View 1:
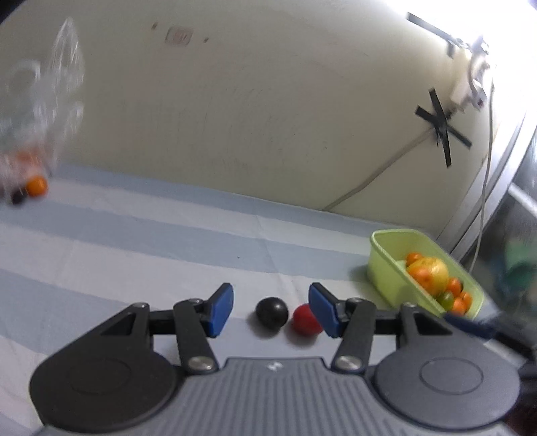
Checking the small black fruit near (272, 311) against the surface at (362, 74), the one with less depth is the small black fruit near (272, 311).
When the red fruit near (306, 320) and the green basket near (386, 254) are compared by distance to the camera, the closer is the red fruit.
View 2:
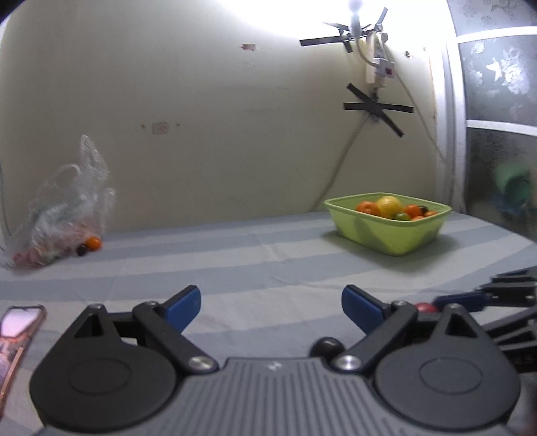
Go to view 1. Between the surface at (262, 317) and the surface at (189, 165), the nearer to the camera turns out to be the surface at (262, 317).
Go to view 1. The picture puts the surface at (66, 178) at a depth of 25.6 cm.
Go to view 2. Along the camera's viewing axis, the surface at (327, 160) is 55.2 cm out.
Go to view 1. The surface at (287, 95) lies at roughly 32.2 cm from the camera.
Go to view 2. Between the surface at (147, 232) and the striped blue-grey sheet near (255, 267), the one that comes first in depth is the striped blue-grey sheet near (255, 267).
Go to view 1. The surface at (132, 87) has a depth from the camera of 25.8 cm.
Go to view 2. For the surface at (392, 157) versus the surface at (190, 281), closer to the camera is the surface at (190, 281).
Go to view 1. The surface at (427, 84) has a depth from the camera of 33.9 cm.
